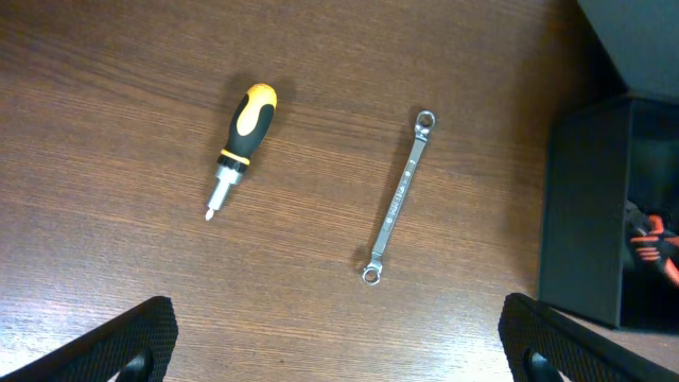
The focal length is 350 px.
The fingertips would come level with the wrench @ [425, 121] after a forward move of 0.25 metres.
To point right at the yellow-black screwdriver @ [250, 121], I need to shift 0.07 metres to the left and 0.00 metres up.
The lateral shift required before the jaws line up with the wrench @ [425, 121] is 0.08 metres to the right.
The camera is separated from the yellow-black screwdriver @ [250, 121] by 0.27 metres.
